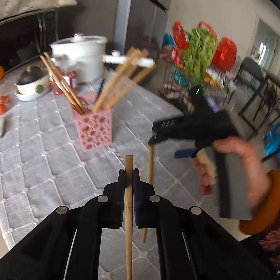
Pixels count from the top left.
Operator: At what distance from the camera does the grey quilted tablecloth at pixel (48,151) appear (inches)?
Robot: Roughly 8.9 in from the viewpoint.
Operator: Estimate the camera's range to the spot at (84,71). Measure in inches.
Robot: Somewhere near 15.2 in.
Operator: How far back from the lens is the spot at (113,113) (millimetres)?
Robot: The camera is 344 mm from the spot at (113,113).
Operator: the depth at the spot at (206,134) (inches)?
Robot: That's 5.8 in.
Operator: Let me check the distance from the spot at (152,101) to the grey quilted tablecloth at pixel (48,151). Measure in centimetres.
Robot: About 33.0 cm, straight-line.
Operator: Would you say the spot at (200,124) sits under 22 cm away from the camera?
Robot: Yes.
